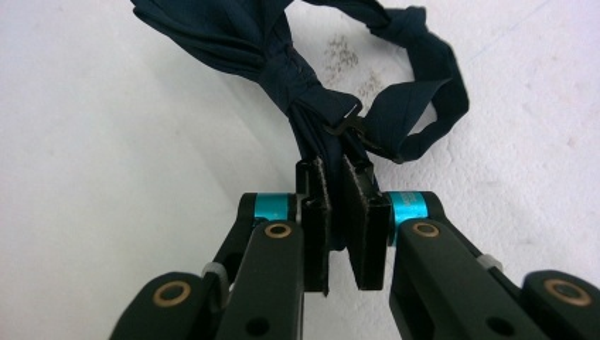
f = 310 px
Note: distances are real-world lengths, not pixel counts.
Pixel x=266, y=131 and pixel x=565, y=31 sit about 15.8 centimeters from each other.
The distance separating pixel x=347, y=173 and pixel x=579, y=99 is roughly 13.2 centimeters.
Pixel x=266, y=131 is at a depth of 14.4 centimeters.
